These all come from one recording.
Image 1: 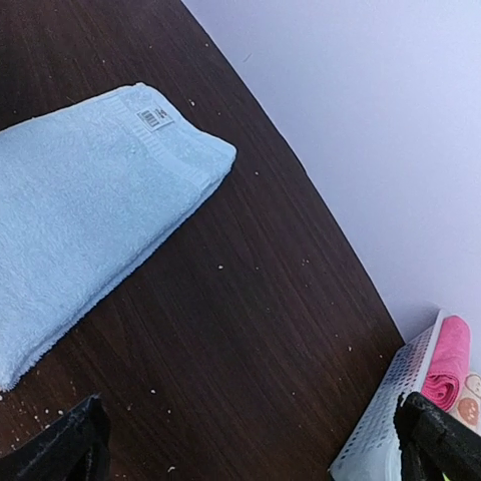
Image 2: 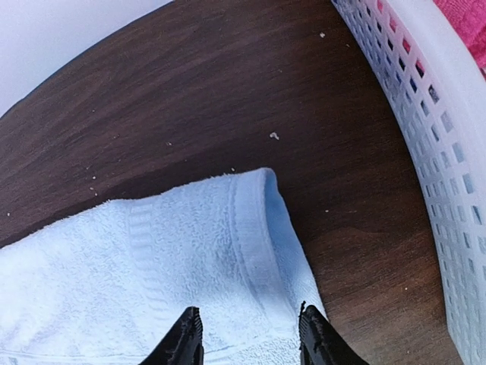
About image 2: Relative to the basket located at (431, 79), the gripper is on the left.
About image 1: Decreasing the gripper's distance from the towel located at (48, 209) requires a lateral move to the left.
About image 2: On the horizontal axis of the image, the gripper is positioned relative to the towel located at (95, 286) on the right.
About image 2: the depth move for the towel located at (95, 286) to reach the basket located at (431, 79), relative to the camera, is closer
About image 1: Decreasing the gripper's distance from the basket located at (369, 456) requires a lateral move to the right.
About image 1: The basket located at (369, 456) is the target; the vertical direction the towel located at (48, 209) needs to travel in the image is down.
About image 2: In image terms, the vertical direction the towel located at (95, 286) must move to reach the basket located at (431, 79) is up.
